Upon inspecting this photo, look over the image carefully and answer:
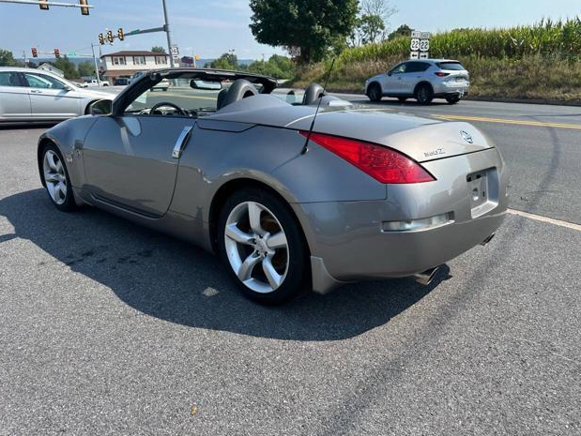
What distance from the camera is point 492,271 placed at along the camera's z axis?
3.24 m

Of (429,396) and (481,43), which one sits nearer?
(429,396)

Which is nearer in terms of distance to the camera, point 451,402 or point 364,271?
point 451,402

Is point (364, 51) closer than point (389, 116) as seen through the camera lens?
No

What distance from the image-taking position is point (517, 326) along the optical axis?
2556 mm

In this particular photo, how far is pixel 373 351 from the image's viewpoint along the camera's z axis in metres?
2.37

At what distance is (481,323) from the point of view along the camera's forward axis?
2.61 metres

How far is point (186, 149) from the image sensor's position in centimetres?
306

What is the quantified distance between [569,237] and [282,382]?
299 centimetres

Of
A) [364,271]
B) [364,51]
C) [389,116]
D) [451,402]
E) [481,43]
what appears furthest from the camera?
[364,51]

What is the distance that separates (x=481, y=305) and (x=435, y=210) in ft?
2.86

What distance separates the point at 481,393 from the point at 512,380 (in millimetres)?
201

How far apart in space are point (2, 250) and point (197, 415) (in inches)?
108

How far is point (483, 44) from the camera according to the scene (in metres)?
24.9

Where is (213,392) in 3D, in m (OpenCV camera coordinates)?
(-0.35, 0.79, 2.09)

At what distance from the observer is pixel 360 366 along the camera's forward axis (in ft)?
7.39

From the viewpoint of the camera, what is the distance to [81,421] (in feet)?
6.33

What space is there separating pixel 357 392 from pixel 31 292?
7.46ft

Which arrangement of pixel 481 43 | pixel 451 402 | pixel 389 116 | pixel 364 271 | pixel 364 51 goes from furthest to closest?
pixel 364 51 > pixel 481 43 > pixel 389 116 > pixel 364 271 > pixel 451 402

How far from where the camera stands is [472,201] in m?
2.54

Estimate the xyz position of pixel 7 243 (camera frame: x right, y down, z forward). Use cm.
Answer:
(-241, 22, 394)

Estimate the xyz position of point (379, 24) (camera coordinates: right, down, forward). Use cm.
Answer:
(1106, -2399, 5725)

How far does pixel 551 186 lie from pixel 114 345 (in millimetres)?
5218
